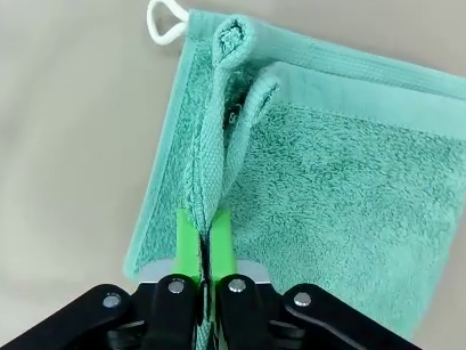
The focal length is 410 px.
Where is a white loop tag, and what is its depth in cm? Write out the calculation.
Location: (164, 39)
Edges: (149, 33), (178, 4)
Apparent size = √((178 - 149)² + (33 - 4)²) = 41 px
Actual size ≈ 2.5 cm
Depth = focal length · actual size / apparent size = 410 · 2.5 / 41 = 25.0 cm
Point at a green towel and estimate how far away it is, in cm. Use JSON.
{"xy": [338, 151], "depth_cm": 20.4}
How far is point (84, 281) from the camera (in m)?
0.272
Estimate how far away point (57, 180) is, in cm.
27.3
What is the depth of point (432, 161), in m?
0.193
